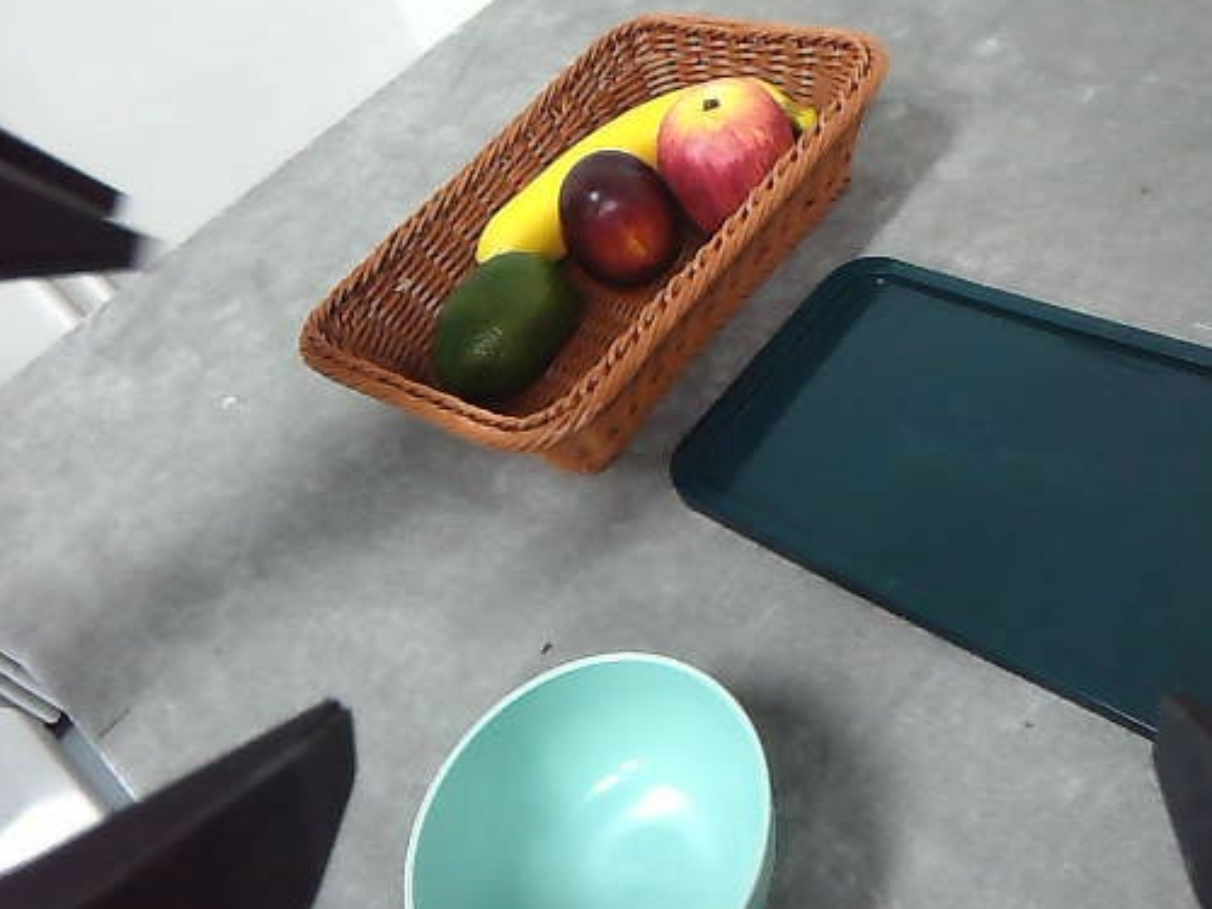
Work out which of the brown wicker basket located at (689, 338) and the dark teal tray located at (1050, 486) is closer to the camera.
the dark teal tray
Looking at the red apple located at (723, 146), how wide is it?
69 mm
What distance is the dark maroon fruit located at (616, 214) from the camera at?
530 mm
